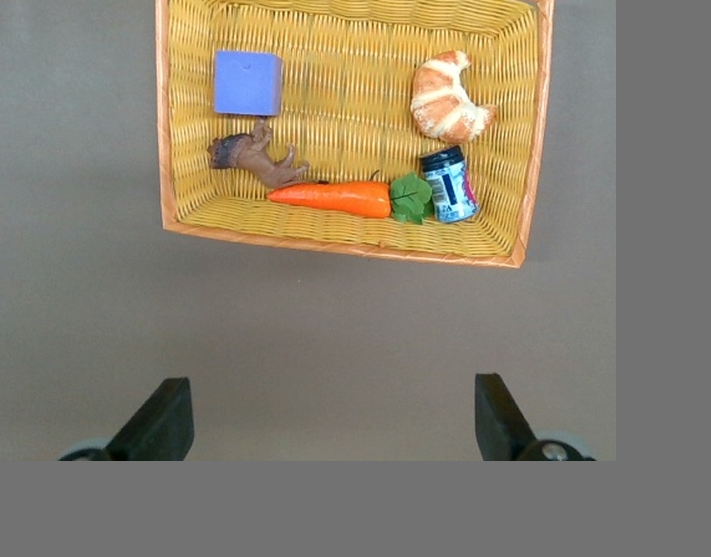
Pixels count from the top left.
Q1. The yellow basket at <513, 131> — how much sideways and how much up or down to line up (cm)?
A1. 17.3 right; 10.0 up

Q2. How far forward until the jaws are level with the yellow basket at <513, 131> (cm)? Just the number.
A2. 37.0

